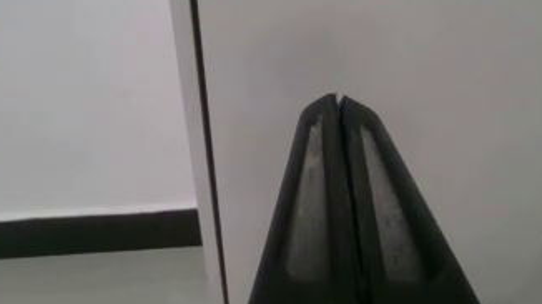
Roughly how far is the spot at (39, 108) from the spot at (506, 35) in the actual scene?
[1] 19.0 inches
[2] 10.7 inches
1

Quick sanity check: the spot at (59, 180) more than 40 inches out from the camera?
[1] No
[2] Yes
1

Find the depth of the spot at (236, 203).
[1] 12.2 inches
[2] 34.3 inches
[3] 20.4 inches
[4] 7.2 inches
1

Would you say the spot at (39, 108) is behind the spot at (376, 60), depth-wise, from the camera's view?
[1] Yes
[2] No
1

